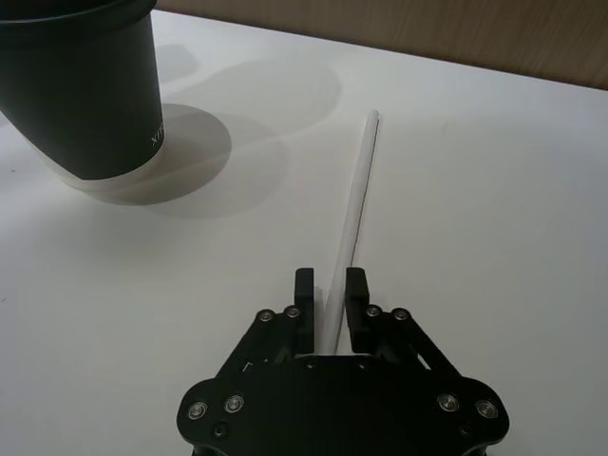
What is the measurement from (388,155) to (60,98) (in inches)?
7.23

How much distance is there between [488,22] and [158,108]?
273 mm

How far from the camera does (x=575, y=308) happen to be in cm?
18.9

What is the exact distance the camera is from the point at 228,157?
0.235 meters

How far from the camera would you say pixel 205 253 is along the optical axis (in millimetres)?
190

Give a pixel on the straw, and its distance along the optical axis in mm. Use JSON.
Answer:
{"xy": [356, 190], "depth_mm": 225}

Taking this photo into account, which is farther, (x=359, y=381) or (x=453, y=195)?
(x=453, y=195)

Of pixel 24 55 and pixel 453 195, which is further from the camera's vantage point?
pixel 453 195

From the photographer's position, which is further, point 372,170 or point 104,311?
point 372,170

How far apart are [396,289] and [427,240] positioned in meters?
0.039

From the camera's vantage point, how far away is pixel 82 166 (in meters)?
0.189

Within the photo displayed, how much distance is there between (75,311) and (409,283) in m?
0.158

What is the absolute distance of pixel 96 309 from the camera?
16.7 centimetres

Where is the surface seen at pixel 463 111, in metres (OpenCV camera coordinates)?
(0.123, -0.091, 0.290)

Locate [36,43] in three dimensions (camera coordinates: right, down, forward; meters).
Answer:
(-0.097, -0.067, 0.134)

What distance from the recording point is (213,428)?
9.9 centimetres

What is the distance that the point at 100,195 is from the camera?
0.680 ft

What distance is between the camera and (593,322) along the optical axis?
18.4cm
